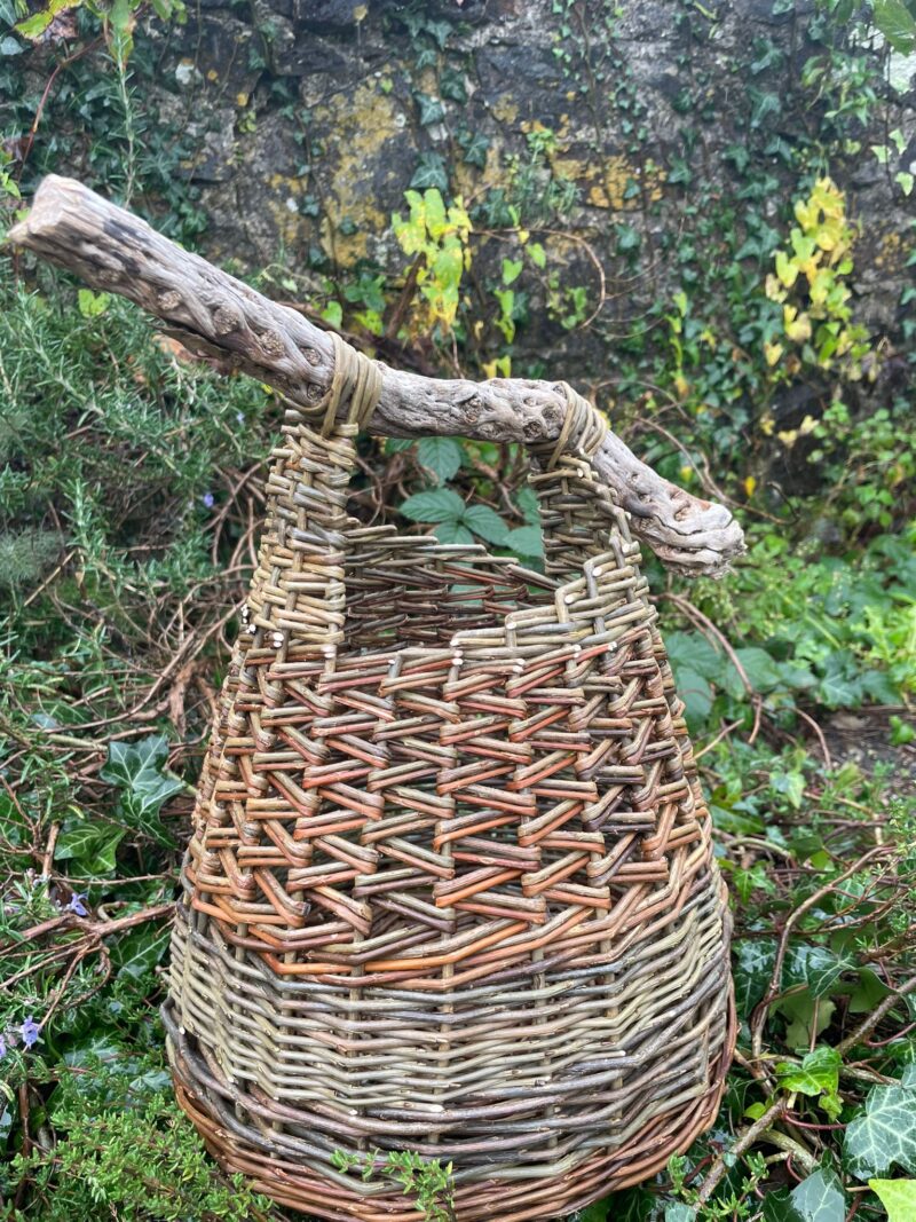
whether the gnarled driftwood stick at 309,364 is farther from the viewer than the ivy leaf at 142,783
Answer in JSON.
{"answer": false}
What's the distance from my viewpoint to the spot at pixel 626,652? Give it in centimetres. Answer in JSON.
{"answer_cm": 62.8}
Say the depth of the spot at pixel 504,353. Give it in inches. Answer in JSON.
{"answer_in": 46.6}
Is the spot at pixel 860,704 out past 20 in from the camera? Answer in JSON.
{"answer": true}
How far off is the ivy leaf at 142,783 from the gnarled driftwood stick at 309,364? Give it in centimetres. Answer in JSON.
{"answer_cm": 35.1}
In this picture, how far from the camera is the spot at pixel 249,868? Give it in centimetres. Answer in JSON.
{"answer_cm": 60.4}
